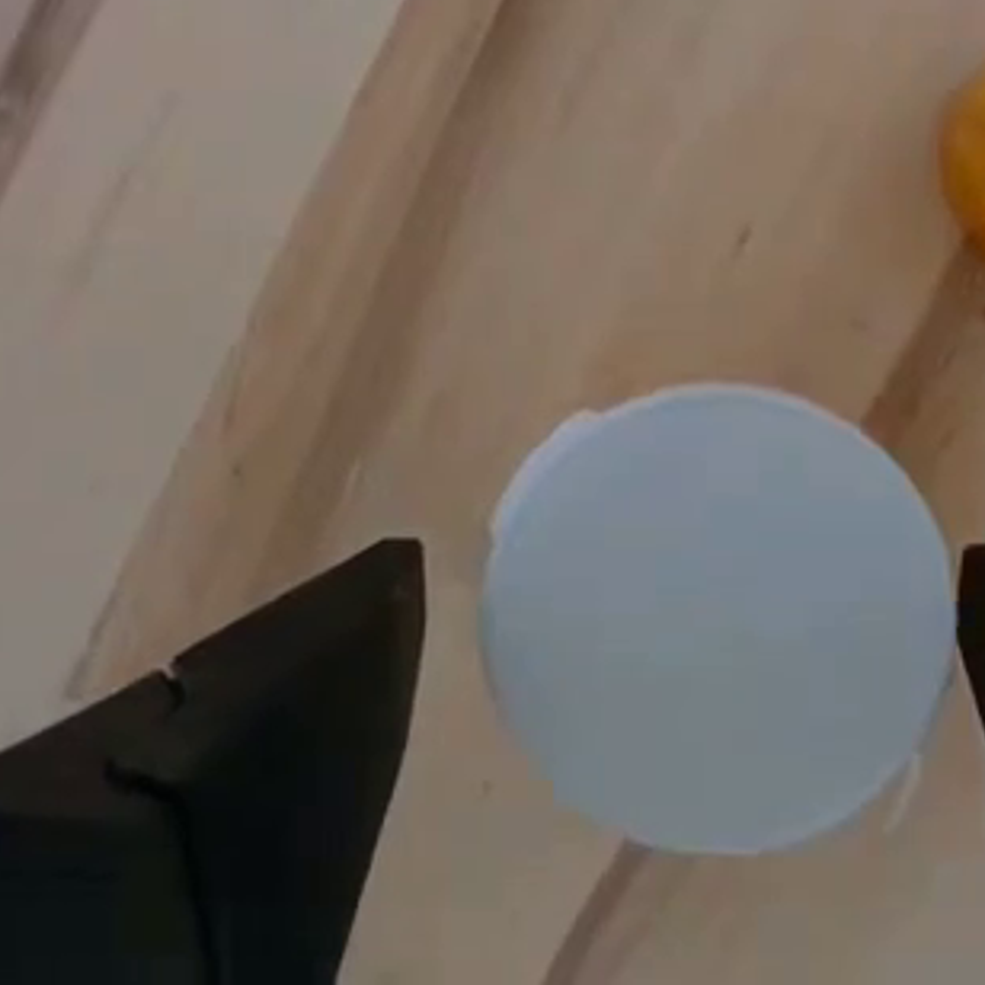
Q: How wide is the white-capped bottle at (721, 618), for grasping purposes in mm? No need to be exact. Number only.
A: 47
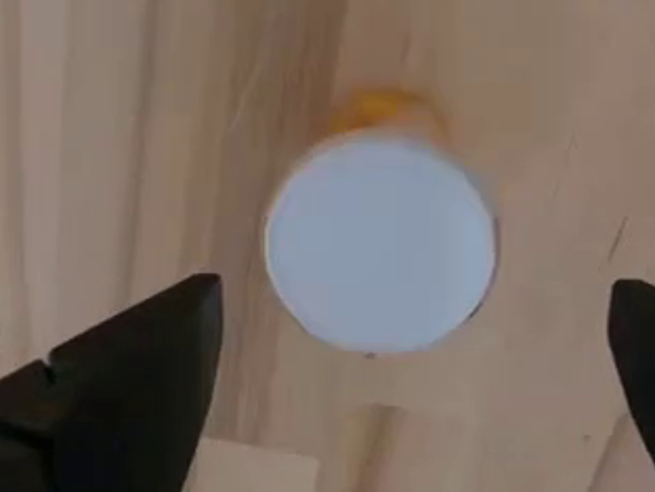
Q: How wide is the white cap at (381, 240), for grasping purposes in mm? No need to be exact. Number only.
A: 47
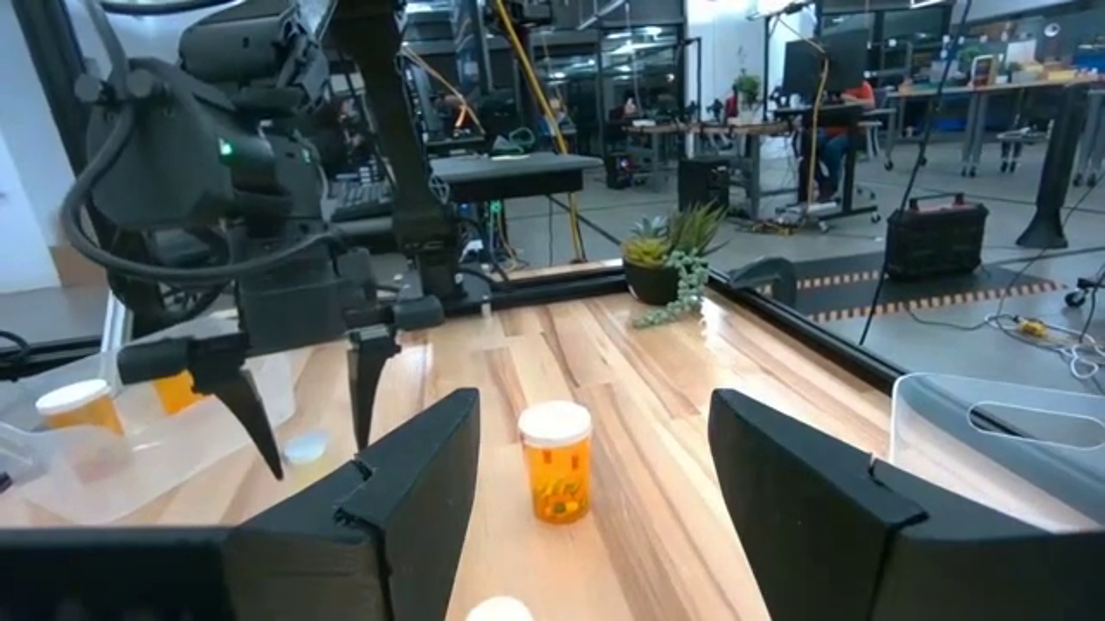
Q: How wide is the orange bottle at (556, 464), for grasping purposes in mm? No need to be exact. Number only.
A: 41
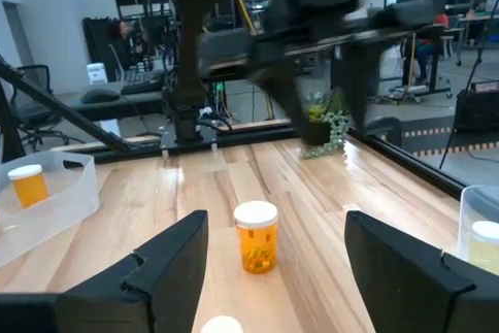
Q: How wide is the wide bottle at (256, 235), for grasping purposes in mm? No need to be exact. Number only.
A: 41
